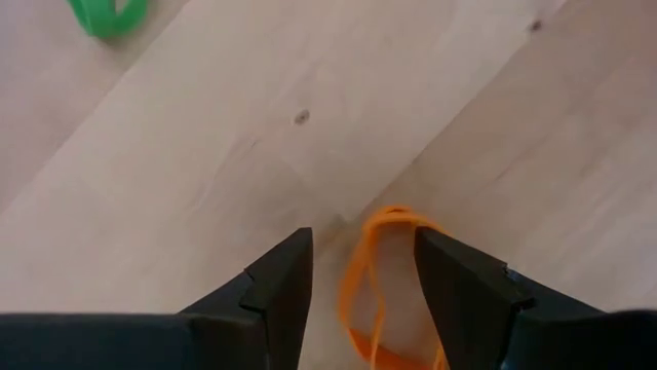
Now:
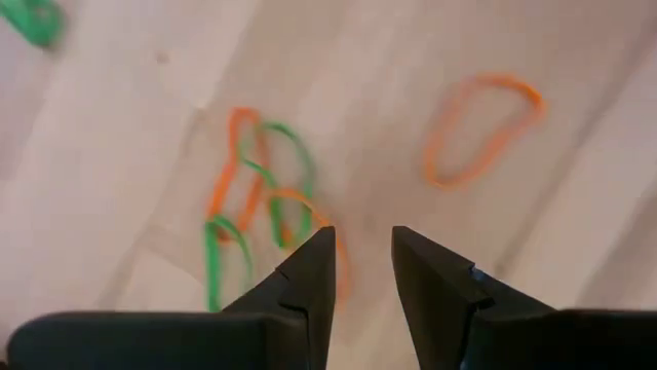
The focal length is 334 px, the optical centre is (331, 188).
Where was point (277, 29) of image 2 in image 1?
[501, 130]
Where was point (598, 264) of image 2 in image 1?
out of view
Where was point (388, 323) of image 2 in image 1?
out of view
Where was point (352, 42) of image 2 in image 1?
[608, 186]
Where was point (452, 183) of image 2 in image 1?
out of view
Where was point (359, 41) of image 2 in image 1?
[619, 188]
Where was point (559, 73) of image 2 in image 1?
out of view
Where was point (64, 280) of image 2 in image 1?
out of view
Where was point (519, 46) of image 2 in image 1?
out of view
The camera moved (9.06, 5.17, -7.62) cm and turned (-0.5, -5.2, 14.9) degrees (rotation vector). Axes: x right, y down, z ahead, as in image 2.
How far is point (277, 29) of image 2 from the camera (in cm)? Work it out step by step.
Match in image 1: (501, 130)
Lens distortion: small
Without the rotation = (501, 130) rotated by (0.5, 5.2, -14.9) degrees = (519, 76)
Disparity in x = 519 - 277 = 242 px
Pixels from centre = 519 - 331 = 188 px
Depth = (focal length * move right - pixels from centre * move ahead) / disparity = (334 * 9.06 - 188 * (-7.62)) / 242 = (3026.04 - (-1432.56)) / 242 = 4458.6 / 242 = 18.4 cm
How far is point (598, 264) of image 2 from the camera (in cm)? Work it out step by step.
Match in image 1: out of view, so can't triangulate
Depth ~ 18.0 cm
